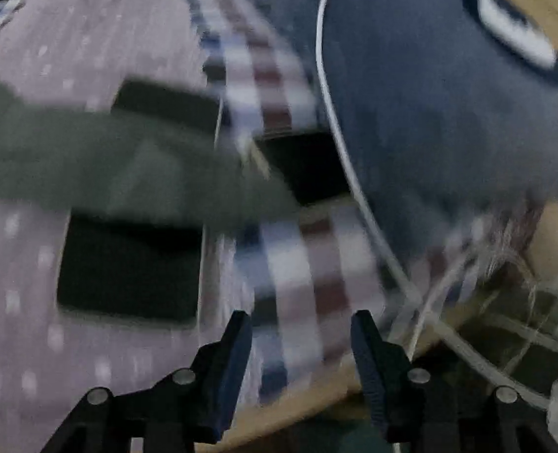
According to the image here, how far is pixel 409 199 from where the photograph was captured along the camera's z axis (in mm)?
215

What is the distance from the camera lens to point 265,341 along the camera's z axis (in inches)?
6.69

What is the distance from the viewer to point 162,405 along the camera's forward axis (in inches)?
2.54

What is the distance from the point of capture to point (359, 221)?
0.219 metres

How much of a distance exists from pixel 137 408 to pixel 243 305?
0.107 m

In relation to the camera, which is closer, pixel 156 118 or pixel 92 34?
pixel 156 118

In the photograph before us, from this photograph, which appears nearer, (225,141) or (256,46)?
(225,141)

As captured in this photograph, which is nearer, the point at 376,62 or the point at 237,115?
the point at 376,62

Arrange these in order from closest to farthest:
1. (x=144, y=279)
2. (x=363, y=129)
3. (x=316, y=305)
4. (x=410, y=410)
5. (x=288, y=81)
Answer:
(x=410, y=410)
(x=144, y=279)
(x=316, y=305)
(x=363, y=129)
(x=288, y=81)

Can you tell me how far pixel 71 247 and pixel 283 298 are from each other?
0.429 feet

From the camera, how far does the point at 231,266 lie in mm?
178

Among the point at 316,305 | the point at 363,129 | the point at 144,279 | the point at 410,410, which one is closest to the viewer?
the point at 410,410

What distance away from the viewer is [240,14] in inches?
12.70

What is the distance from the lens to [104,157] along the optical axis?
0.545 ft

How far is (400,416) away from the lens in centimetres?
6.0

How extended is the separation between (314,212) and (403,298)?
3.78 inches

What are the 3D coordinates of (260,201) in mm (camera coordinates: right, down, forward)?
(-12, -16, 197)

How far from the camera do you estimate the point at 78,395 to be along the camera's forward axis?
0.373ft

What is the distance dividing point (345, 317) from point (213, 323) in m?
0.087

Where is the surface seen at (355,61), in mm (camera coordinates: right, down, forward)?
(57, -130, 206)

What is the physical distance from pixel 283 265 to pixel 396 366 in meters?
0.117

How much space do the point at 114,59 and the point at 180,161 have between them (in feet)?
0.461

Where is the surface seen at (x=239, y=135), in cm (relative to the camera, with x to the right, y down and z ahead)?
(-3.0, -6.9, 22.2)
